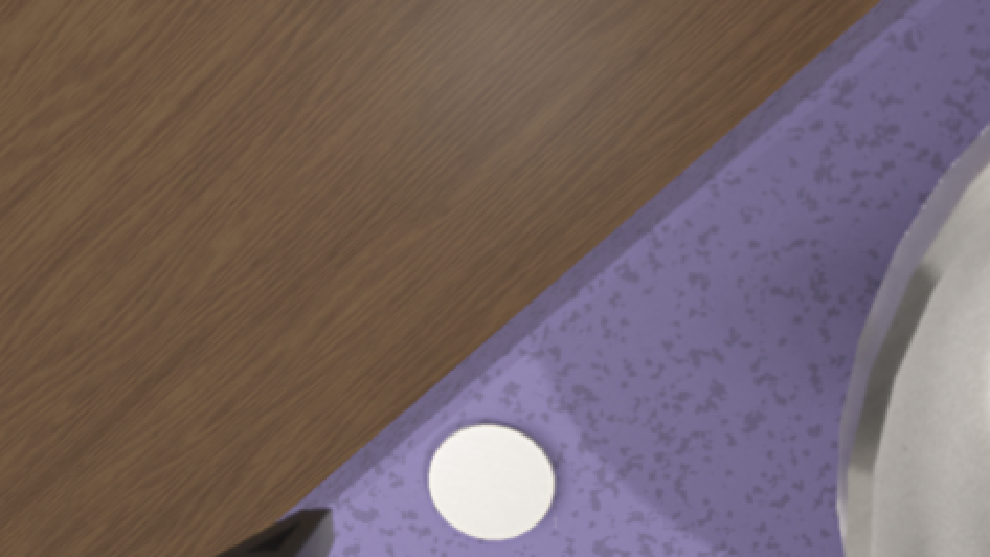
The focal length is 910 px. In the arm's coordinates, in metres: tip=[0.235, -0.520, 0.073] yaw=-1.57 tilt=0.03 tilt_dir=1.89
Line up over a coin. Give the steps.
Coin: pixel (492, 480)
Spot straight below the gripper: (678, 356)
Gap right in the picture: about -0.034 m
Gap up in the picture: about -0.024 m
Picture right, in the arm's axes = (cos(yaw), sin(yaw)) = (cos(-1.57), sin(-1.57)) = (0.001, -1.000)
Picture up, in the arm's axes = (-sin(yaw), cos(yaw)) = (1.000, 0.001)
Move = gap right * picture right + gap up * picture up = -0.034 * (0.001, -1.000) + (-0.024) * (1.000, 0.001) = (-0.024, 0.034) m
Goal = tip + move = (0.235, -0.520) + (-0.024, 0.034) = (0.211, -0.486) m
Distance to move = sqrt((-0.024)^2 + 0.034^2) = 0.042 m
Lined up already (within 0.02 m)? 0.042 >= 0.02, so no
